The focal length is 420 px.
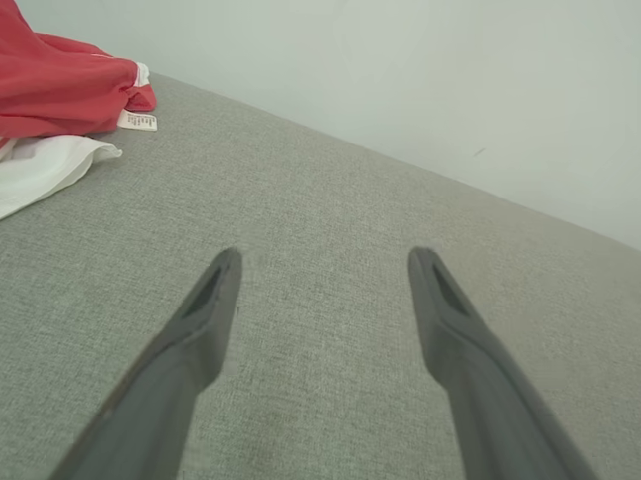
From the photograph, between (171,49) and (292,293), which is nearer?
(292,293)

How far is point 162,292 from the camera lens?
0.708 ft

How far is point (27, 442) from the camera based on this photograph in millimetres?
153

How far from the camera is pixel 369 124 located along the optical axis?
2.078 ft

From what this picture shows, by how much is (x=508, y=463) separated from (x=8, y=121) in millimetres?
280

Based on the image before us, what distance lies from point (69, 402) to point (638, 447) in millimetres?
313

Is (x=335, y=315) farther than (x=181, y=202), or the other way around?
(x=181, y=202)

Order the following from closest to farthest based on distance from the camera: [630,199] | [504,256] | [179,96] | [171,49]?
[504,256]
[179,96]
[171,49]
[630,199]

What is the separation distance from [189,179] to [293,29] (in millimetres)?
372

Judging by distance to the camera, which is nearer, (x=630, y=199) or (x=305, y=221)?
(x=305, y=221)

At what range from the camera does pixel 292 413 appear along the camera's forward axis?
0.191 m

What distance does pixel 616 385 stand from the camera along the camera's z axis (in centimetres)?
27.1

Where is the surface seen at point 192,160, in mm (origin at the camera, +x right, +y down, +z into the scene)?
(-98, -61, 316)

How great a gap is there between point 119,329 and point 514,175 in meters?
0.638

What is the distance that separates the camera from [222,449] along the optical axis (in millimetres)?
172

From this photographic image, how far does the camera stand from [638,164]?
0.636m

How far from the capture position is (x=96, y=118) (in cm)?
28.9

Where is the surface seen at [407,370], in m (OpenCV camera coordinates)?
(0.049, 0.073, 0.226)

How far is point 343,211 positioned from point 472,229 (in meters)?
0.130

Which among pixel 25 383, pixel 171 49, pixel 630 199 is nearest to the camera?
pixel 25 383

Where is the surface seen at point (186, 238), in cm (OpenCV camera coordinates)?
(-8.1, -0.1, 24.9)

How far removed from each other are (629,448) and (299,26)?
57.5 cm

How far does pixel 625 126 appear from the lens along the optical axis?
0.605 metres
